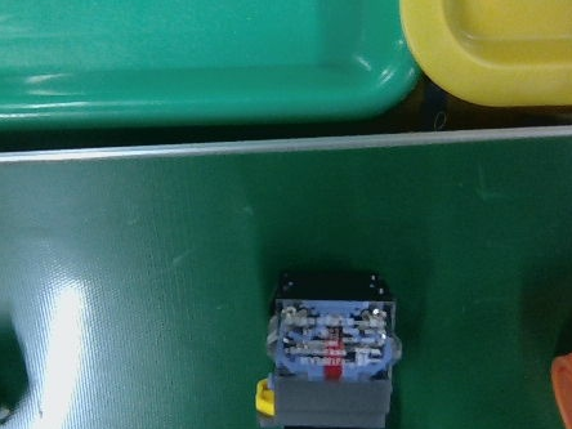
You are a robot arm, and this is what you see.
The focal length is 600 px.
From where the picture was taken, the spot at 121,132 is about 226 millimeters away.
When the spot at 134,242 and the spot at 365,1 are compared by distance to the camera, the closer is the spot at 134,242.
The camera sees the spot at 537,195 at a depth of 179 millimeters.
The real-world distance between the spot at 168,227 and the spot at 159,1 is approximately 102 millimeters.
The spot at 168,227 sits 180 millimeters from the camera.
